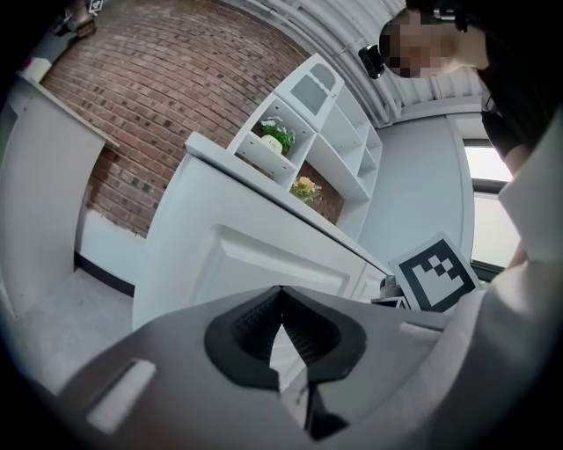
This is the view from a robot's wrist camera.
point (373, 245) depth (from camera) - 1146 millimetres
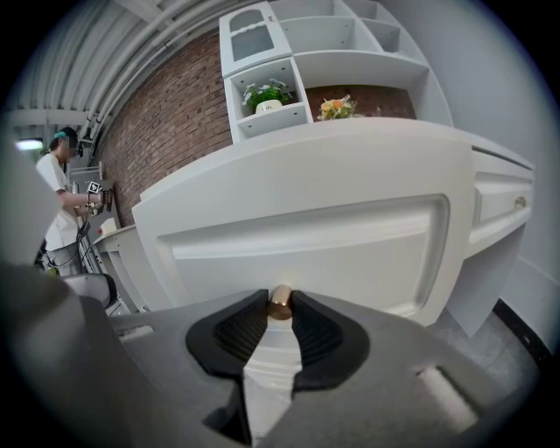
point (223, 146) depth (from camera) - 737 millimetres
